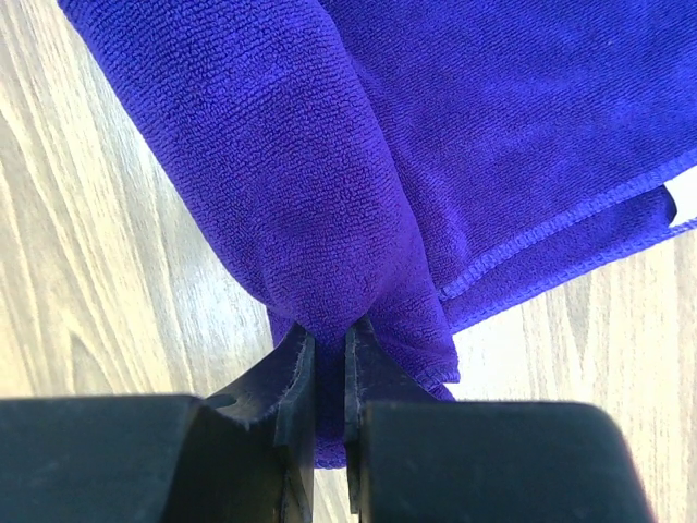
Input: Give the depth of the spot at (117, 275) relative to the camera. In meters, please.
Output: 0.173
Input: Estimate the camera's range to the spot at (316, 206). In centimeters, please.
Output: 11.8
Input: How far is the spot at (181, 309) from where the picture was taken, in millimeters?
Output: 176
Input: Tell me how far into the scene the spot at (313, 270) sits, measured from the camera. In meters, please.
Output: 0.120
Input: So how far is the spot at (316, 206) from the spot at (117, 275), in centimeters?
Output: 10.3
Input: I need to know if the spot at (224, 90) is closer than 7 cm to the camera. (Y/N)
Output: N
